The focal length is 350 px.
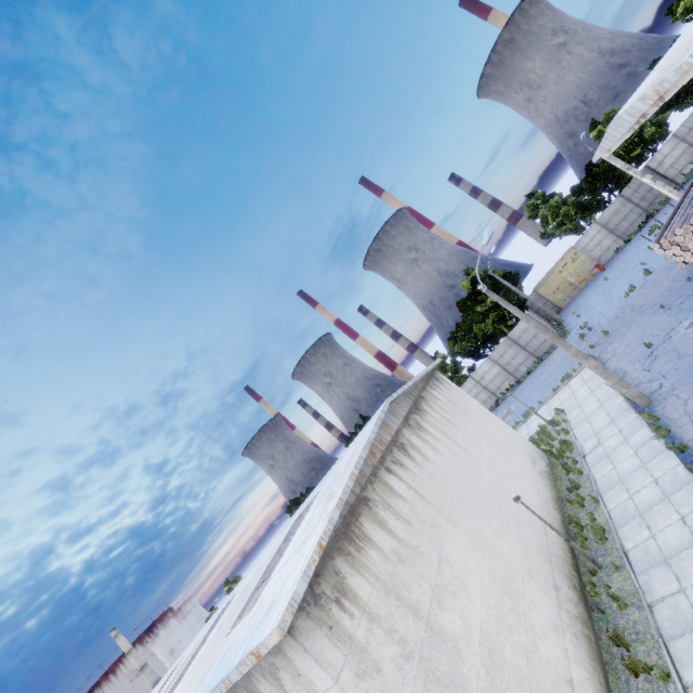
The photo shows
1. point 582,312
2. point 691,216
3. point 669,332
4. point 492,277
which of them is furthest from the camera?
point 492,277

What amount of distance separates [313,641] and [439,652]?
2.98 metres

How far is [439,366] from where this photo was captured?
38.9m

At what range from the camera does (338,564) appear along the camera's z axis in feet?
25.0

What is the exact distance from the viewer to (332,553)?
777cm

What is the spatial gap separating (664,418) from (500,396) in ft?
72.7

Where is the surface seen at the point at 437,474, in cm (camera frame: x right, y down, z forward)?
(325, 456, 1232)

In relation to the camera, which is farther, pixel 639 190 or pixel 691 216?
pixel 639 190

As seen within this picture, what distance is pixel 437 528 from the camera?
10.2 metres

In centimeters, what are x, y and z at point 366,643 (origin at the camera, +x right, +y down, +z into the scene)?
(39, 571, 666)

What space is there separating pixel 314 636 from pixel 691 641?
9.06 m

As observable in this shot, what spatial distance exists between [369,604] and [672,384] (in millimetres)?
15920

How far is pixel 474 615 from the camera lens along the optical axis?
27.8 feet

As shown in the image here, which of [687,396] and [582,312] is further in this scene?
[582,312]

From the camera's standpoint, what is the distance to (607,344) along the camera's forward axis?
23.0 meters

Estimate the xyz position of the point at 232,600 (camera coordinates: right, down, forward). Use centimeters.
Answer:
(-526, 1168, 1595)

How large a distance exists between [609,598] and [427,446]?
687cm

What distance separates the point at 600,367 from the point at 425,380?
788cm

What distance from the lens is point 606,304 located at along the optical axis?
2823 centimetres

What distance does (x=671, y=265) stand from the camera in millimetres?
22906

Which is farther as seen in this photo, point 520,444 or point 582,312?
point 582,312

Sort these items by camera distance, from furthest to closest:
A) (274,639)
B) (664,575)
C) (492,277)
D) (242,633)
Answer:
1. (492,277)
2. (664,575)
3. (242,633)
4. (274,639)

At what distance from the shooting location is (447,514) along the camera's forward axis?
35.7ft
